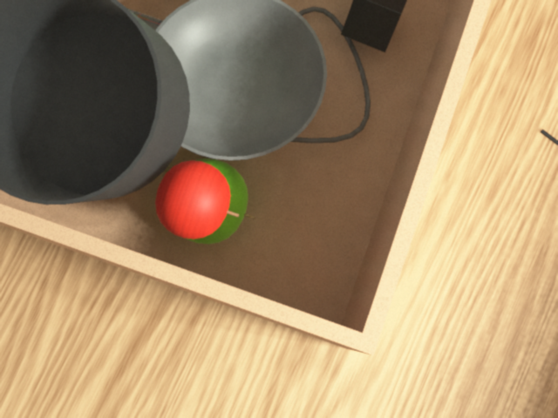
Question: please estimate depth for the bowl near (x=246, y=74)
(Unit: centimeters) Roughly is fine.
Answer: Maybe 74 cm.

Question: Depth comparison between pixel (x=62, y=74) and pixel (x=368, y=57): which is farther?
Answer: Pixel (x=368, y=57) sits farther back.

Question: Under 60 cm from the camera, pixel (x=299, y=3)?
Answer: No.

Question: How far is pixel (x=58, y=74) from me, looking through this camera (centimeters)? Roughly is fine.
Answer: That's 68 cm.

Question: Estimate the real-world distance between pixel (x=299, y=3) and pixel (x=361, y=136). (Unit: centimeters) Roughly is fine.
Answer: About 15 cm, straight-line.

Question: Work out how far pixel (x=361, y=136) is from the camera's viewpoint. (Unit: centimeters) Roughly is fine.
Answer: It's roughly 78 cm from the lens.

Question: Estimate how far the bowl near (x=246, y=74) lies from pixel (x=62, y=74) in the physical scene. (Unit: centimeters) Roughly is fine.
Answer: Best guess: 17 cm.

